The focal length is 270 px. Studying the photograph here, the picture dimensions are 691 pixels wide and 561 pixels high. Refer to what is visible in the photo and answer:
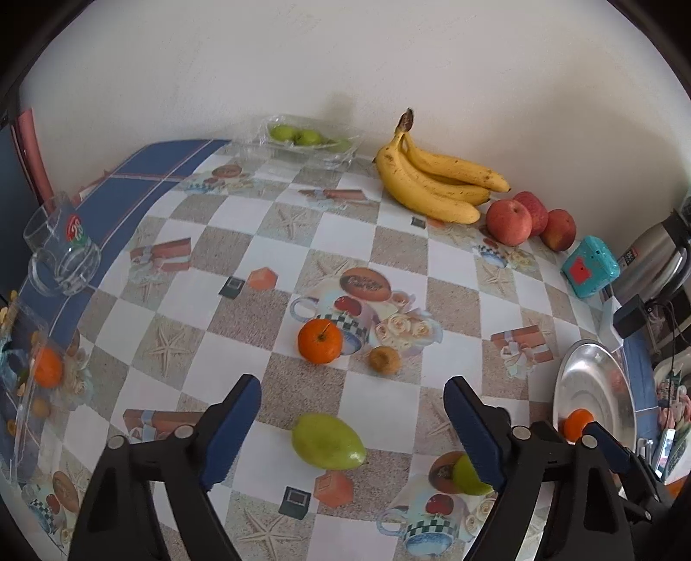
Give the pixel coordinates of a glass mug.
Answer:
[61, 255]

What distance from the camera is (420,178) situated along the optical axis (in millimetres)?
349

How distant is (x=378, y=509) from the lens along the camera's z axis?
158 mm

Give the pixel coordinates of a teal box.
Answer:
(590,268)

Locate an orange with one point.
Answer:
(46, 367)

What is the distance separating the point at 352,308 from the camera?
252 mm

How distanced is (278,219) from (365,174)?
18.0cm

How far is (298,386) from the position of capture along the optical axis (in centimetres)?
20.7

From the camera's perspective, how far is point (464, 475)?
154 mm

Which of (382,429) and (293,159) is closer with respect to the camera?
(382,429)

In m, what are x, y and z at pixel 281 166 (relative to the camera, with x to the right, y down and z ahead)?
(-0.109, -0.219, 0.372)

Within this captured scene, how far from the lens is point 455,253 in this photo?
0.31 m

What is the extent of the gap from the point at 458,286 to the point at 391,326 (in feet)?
0.33

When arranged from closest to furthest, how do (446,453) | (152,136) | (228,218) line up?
(446,453)
(228,218)
(152,136)

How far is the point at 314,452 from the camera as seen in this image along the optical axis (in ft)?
0.50

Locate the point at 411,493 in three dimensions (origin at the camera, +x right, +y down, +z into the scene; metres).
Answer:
(0.049, 0.151, 0.169)

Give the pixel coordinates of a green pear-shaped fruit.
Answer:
(328, 441)

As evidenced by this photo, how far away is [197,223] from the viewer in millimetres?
278

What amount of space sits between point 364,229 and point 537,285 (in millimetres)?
263

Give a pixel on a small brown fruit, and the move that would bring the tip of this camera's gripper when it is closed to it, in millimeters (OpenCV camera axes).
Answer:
(383, 359), offset (27, 10, 78)

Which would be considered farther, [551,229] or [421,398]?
[551,229]

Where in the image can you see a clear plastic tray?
(311,147)

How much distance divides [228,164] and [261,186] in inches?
4.15
